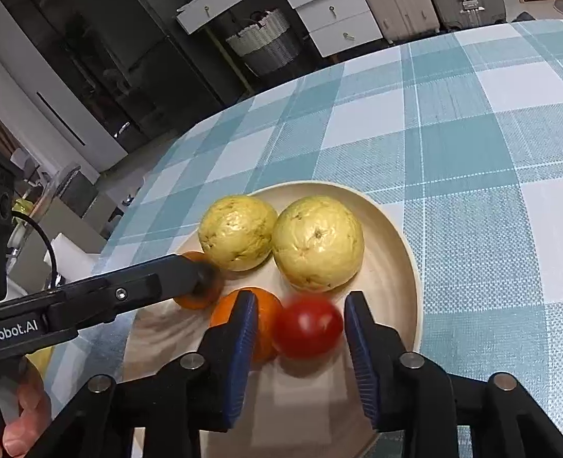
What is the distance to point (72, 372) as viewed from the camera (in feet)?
0.890

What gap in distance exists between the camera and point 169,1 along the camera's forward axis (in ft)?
5.004

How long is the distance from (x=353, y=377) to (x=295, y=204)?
89 millimetres

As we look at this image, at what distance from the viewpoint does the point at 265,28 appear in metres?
1.451

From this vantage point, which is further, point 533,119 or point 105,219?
point 105,219

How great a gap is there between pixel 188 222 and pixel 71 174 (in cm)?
158.1

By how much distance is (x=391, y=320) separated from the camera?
0.457ft

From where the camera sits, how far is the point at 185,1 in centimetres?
144.8

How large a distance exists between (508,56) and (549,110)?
103 mm

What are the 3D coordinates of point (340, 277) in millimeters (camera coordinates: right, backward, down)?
(28, -149, 23)

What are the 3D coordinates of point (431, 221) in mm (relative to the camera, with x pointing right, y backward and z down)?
(87, -168, -4)

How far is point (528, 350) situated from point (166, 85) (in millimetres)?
2248

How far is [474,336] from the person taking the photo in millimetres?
117

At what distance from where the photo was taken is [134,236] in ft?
1.262

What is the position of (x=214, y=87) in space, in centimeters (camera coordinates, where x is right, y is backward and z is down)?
(-43.6, -184.6, -89.3)

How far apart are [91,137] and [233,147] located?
3.062m

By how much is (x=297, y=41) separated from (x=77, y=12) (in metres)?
1.766

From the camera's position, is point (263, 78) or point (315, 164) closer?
point (315, 164)

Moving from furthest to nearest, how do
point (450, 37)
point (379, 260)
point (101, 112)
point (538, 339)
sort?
point (101, 112) → point (450, 37) → point (379, 260) → point (538, 339)

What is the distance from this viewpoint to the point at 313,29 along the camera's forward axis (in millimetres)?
1398

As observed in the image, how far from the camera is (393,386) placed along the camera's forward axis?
0.226 feet

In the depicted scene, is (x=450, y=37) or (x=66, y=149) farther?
(x=66, y=149)

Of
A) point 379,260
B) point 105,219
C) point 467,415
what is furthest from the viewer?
point 105,219
